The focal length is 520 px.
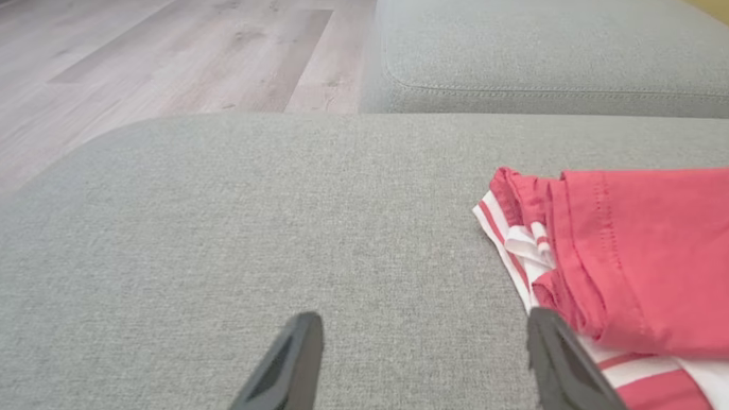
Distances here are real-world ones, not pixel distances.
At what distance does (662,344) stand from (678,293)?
26 millimetres

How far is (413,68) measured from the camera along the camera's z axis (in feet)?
2.063

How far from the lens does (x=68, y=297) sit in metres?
0.252

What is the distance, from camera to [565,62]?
0.604 metres

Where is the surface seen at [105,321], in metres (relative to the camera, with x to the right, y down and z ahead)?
(-0.114, 0.052, 0.235)

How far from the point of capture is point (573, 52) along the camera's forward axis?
618mm

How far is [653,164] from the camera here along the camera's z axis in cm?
32.2

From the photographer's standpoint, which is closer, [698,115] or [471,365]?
[471,365]

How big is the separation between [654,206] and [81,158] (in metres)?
0.381

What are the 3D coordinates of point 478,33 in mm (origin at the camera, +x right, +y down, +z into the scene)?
(141, -211, 665)

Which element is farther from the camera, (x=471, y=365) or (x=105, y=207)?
(x=105, y=207)

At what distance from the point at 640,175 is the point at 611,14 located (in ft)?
1.933

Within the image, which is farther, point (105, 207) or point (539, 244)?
point (105, 207)

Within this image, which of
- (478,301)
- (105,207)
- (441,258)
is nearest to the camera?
(478,301)

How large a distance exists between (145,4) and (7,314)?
2.498 meters

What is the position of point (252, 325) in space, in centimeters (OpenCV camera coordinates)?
(-4.8, 5.2, 22.4)

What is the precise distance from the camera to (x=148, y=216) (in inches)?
12.14

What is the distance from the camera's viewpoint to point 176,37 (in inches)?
78.80

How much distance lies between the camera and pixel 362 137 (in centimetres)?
39.0

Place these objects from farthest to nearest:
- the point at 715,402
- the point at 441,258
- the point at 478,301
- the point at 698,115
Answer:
the point at 698,115, the point at 441,258, the point at 478,301, the point at 715,402

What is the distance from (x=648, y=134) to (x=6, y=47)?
2.184 metres

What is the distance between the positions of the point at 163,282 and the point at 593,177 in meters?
0.206

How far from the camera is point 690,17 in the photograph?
73.9 cm
